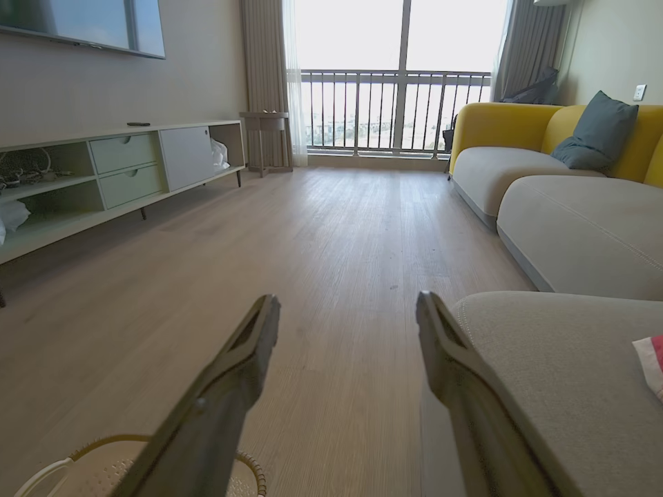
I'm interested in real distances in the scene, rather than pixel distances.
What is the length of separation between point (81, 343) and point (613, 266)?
4.562ft

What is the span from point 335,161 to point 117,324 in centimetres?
322.8

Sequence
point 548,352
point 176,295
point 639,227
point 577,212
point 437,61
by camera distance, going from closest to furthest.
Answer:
1. point 548,352
2. point 639,227
3. point 577,212
4. point 176,295
5. point 437,61

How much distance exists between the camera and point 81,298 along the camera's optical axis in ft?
4.040

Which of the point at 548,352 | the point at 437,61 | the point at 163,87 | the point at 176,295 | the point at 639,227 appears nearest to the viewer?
the point at 548,352

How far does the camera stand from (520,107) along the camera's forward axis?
2547 mm

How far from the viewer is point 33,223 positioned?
4.567 feet

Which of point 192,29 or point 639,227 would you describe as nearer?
point 639,227

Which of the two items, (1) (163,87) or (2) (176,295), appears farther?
(1) (163,87)

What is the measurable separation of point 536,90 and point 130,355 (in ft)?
11.789

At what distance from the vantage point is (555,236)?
105.1 cm

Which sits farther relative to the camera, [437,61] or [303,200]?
[437,61]

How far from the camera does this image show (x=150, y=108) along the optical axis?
2336 millimetres

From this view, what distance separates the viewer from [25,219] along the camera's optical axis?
133.6 centimetres

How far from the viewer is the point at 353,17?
3671 millimetres

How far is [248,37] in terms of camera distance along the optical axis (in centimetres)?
359.8

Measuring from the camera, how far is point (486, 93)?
3.622 meters

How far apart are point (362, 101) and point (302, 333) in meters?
3.517

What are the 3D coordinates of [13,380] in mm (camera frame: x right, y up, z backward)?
(-783, -326, -858)

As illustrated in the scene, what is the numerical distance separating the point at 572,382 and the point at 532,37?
4000 mm

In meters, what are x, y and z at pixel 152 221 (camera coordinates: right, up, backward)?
(-1.039, 0.151, -2.056)

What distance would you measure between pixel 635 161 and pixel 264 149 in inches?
119.95

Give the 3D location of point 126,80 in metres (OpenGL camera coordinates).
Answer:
(-1.233, 1.010, -2.111)
